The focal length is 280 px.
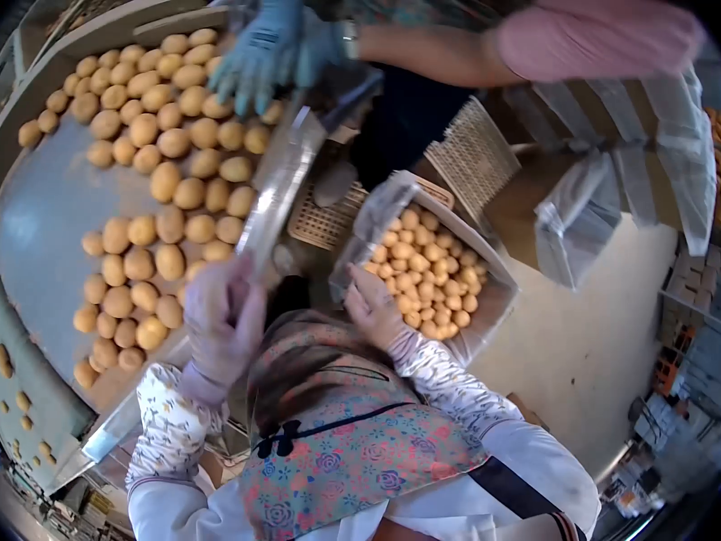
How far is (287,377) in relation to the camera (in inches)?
19.20

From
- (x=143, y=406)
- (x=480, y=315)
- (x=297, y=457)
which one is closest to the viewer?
(x=297, y=457)

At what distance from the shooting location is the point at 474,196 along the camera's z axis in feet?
3.375

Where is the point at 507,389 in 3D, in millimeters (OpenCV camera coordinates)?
(1200, 958, 1892)

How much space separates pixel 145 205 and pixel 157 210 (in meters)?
0.024

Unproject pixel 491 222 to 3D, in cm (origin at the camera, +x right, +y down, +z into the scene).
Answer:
(55.5, -20.1, 107.6)

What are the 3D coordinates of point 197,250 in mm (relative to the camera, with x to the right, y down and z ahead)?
(-230, -28, 346)

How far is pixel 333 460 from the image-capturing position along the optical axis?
0.681 ft

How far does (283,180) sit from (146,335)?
297 millimetres

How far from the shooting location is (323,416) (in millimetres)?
276

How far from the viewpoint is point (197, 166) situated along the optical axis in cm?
31.4

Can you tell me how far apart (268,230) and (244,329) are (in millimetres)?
114

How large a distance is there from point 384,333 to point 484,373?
1.609 metres

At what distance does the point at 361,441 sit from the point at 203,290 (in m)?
0.204

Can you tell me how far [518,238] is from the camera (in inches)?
40.40

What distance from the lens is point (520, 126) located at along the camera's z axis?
3.371ft

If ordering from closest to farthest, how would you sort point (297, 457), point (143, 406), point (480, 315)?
point (297, 457), point (143, 406), point (480, 315)

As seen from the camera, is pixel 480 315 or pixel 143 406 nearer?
pixel 143 406

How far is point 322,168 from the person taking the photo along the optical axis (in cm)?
89.0

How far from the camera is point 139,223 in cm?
27.7

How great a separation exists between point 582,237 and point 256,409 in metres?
1.153
